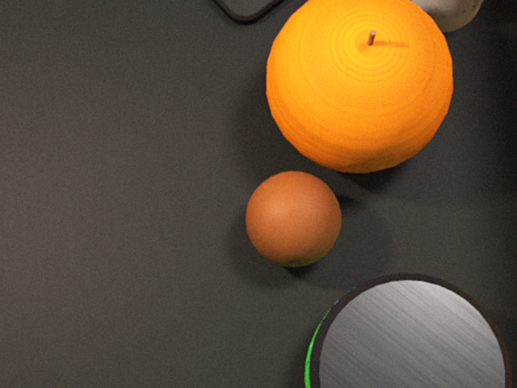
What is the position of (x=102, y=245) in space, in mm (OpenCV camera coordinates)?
(-73, 24, 415)

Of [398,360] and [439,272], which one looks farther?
[439,272]

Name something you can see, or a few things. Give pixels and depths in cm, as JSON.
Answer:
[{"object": "ball", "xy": [293, 219], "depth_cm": 37.6}]

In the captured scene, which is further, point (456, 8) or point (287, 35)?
point (456, 8)

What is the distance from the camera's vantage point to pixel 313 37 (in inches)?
14.45

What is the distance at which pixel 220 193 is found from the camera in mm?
422

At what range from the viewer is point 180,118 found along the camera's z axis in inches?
17.03

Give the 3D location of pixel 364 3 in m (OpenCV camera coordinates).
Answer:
(0.044, -0.079, 0.370)

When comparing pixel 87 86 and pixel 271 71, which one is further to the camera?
pixel 87 86

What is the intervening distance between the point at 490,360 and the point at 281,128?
133 millimetres

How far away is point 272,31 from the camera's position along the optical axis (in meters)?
0.45

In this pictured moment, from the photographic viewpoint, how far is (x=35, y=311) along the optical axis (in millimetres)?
406

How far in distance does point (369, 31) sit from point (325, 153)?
0.05 m

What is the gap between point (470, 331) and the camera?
0.37 m

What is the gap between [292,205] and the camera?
0.38 m

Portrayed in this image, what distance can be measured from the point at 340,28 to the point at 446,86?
0.173 feet

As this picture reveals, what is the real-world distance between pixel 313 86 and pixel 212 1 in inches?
4.38

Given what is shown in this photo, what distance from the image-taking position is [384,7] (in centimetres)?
36.9
